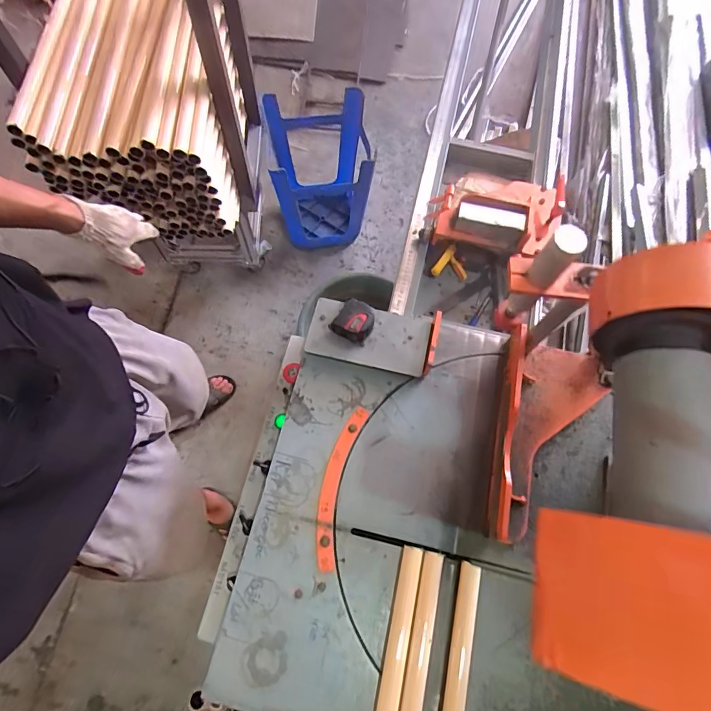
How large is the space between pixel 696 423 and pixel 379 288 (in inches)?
44.54

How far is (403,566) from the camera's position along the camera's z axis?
0.629 meters

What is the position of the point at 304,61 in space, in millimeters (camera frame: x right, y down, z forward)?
(-216, -1239, 1817)

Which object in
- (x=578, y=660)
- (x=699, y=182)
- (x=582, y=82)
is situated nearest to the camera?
(x=578, y=660)

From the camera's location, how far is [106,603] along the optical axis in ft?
4.030

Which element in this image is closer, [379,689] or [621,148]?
[379,689]

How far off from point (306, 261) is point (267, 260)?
0.465 ft

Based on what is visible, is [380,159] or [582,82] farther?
[582,82]

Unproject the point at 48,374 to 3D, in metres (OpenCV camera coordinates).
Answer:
(-0.242, 0.015, 0.340)

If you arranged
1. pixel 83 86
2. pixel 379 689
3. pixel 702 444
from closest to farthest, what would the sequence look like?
pixel 702 444
pixel 379 689
pixel 83 86

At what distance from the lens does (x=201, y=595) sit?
1.255 metres

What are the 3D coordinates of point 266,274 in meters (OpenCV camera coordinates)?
(-0.327, -0.298, 1.588)

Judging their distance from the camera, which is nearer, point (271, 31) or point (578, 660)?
point (578, 660)

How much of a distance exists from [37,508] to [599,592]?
0.362 m

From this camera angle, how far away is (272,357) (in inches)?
57.84

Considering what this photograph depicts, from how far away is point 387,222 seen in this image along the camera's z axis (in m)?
1.723

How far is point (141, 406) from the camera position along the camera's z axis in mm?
621

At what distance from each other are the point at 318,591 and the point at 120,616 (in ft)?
3.089

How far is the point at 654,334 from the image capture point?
0.398 metres

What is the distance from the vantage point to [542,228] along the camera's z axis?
35.00 inches

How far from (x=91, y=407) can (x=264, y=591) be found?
1.205 ft

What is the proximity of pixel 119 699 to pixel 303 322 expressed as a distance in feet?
3.815

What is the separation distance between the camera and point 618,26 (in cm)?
201.9
